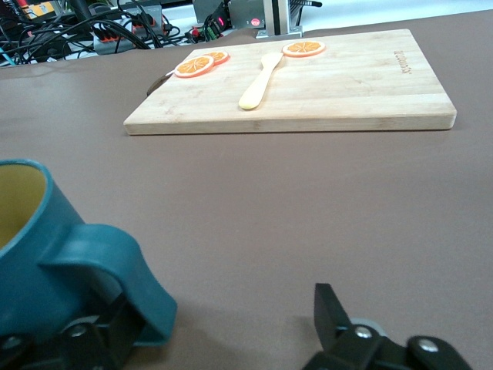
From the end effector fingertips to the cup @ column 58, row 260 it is 3.6 inches.
